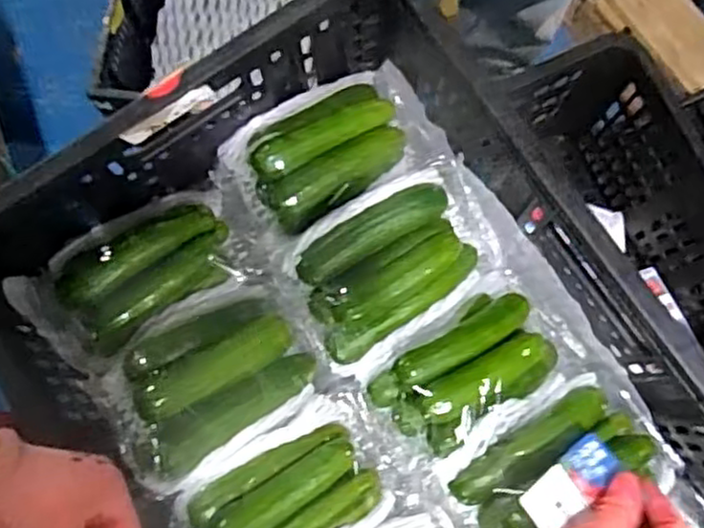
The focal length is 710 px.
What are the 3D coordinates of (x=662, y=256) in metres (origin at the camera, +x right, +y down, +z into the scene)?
(0.411, -0.010, 0.936)

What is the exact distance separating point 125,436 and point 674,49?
3.679 ft

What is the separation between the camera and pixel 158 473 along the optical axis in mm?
530

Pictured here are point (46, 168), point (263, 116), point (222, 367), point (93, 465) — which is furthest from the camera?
point (263, 116)

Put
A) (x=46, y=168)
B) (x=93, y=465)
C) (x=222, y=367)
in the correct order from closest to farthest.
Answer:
(x=93, y=465) < (x=46, y=168) < (x=222, y=367)

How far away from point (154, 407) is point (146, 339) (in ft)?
0.214

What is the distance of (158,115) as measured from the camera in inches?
20.10

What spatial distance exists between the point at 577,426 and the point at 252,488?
0.250 meters

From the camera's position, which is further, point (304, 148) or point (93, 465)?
point (304, 148)

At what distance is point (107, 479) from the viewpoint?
401mm

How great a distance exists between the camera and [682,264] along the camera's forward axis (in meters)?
0.907

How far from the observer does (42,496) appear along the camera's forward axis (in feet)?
1.234

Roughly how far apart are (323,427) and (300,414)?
0.021 meters

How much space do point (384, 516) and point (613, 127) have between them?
60.6 cm

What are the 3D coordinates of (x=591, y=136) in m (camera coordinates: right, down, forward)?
(0.331, -0.176, 0.975)

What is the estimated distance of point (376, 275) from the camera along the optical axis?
564 millimetres

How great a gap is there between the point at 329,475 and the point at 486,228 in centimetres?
25.1

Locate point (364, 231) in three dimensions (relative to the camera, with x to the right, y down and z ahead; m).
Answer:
(0.010, -0.027, 0.568)

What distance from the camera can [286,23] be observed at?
1.691 ft

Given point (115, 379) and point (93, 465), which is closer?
point (93, 465)

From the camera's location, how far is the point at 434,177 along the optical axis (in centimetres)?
59.5

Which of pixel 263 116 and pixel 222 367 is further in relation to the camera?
pixel 263 116

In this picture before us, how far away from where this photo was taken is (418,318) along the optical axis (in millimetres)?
580
